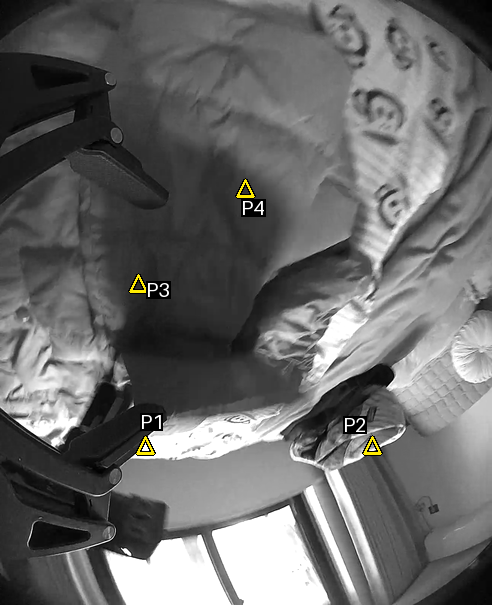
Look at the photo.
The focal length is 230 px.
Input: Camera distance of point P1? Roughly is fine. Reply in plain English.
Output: The camera depth at point P1 is 514 millimetres.
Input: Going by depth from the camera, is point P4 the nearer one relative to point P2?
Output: yes
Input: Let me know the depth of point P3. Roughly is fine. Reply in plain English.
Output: The camera sees point P3 at a depth of 167 millimetres.
